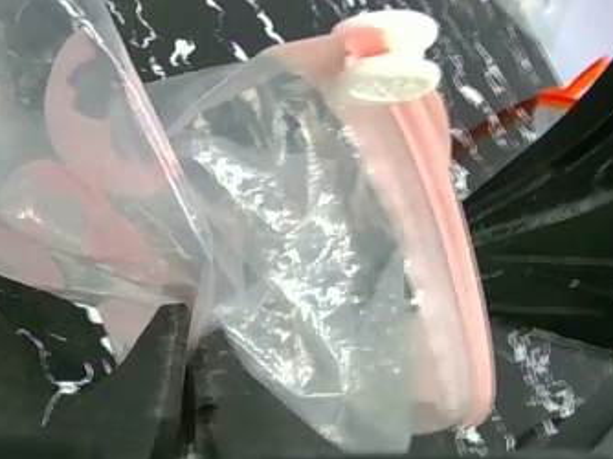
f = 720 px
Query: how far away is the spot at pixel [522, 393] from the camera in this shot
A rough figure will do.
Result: It's roughly 19 in from the lens.
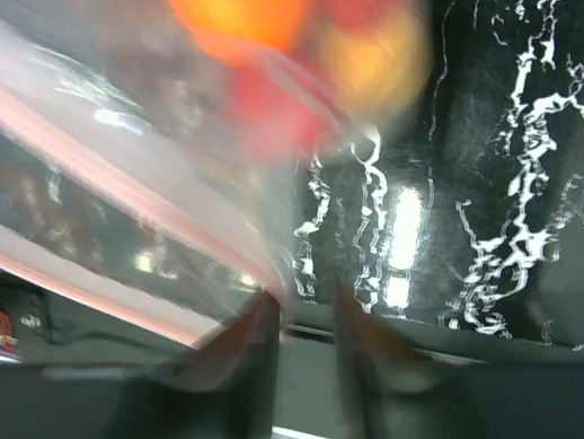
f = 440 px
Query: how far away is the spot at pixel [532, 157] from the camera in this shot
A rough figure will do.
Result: It's roughly 14 in from the lens.
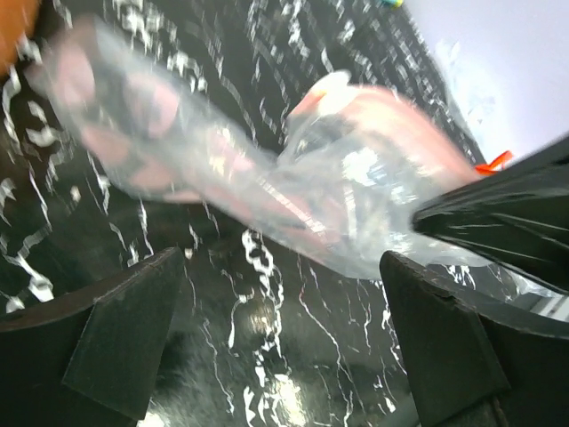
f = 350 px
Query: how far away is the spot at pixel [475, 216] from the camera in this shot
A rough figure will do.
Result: It's roughly 6 in from the lens.
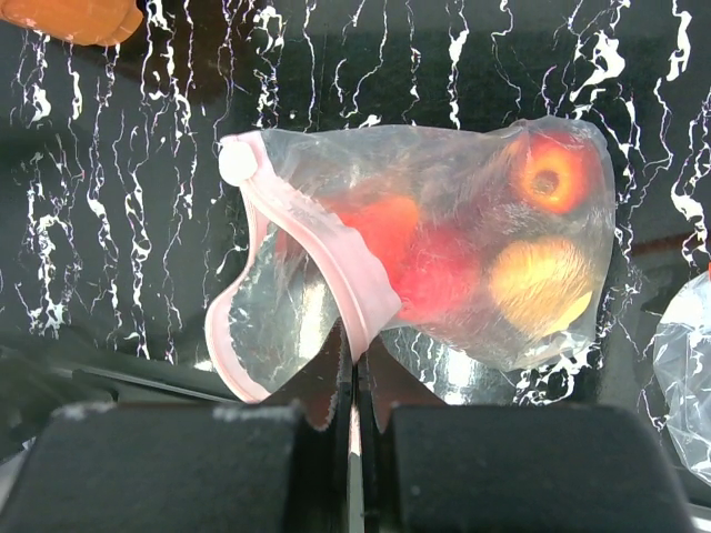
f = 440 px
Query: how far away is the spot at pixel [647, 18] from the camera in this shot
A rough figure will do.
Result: It's roughly 14 in from the lens.
